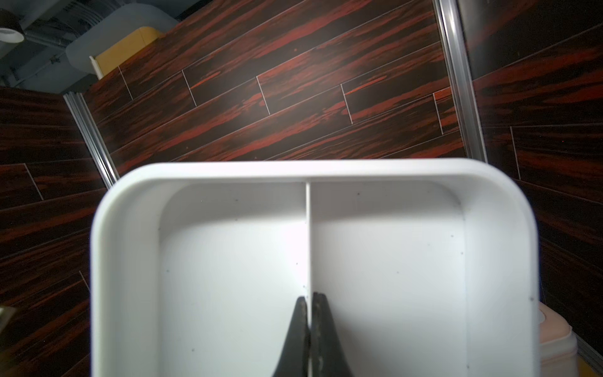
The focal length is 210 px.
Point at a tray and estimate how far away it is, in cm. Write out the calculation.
Pixel: (294, 170)
Edge pixels: (90, 267), (538, 267)
Size in pixels = 538 − 90 = 448 px
Actual size ≈ 16.5 cm
Depth = focal length × actual size / size in pixels = 210 × 16.5 / 448 = 7.7 cm
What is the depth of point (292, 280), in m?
0.104
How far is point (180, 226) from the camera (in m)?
0.098
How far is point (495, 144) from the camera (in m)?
0.509
